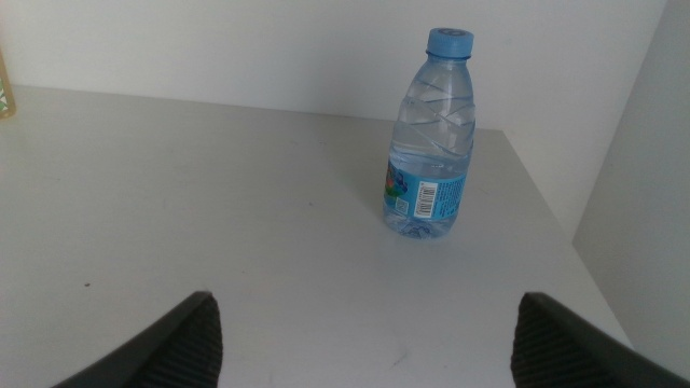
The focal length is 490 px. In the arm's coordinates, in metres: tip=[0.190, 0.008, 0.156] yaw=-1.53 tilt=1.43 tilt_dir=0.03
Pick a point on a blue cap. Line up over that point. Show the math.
Blue cap: at (449, 44)
Where the gripper would land: below the picture
Offset right in the picture ≈ 0.064 m
Offset up in the picture ≈ 0.264 m
Picture right, in the arm's axes = (cos(yaw), sin(yaw)) = (cos(-1.53), sin(-1.53)) = (0.041, -0.999)
Picture up, in the arm's axes = (-sin(yaw), cos(yaw)) = (0.999, 0.041)
Move = offset right × picture right + offset up × picture up = 0.064 × (0.041, -0.999) + 0.264 × (0.999, 0.041) = (0.266, -0.053) m
New position = tip + move = (0.190, 0.008) + (0.266, -0.053) = (0.456, -0.045) m
Distance to move = √(0.266² + (-0.053)²) = 0.271 m
Lined up already (within 0.02 m)? 0.271 ≥ 0.02, so no
